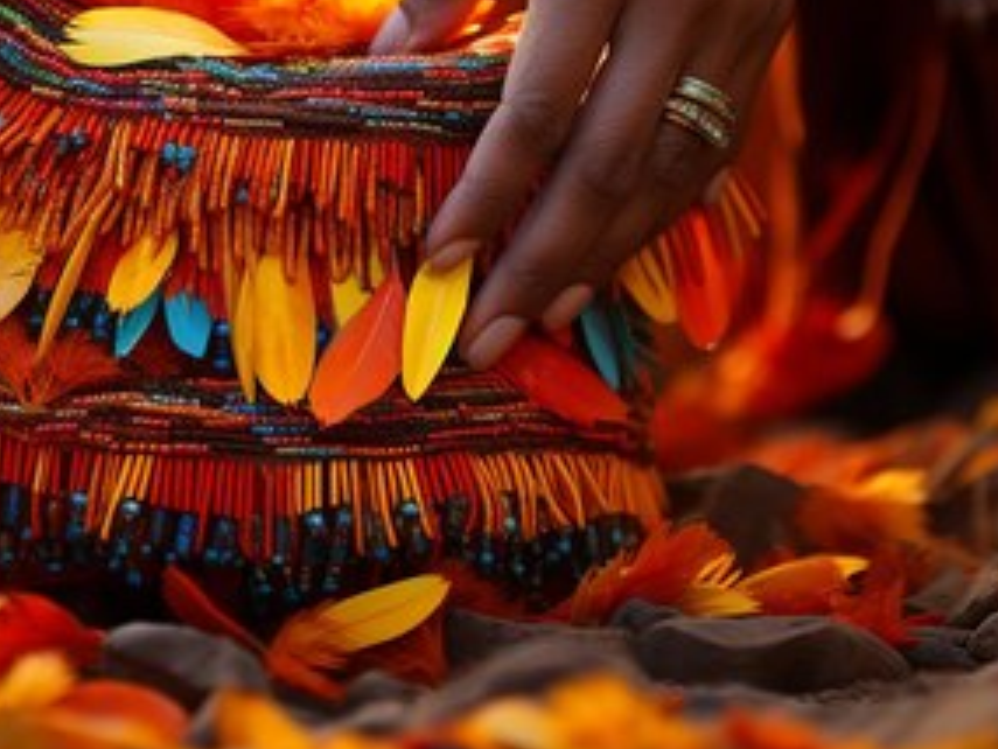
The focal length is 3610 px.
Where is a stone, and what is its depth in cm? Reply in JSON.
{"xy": [768, 652], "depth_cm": 79.5}
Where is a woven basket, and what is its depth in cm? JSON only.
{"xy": [110, 271], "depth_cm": 81.9}
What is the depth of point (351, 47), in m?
0.859
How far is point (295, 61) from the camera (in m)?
0.843
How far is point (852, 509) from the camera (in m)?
0.937
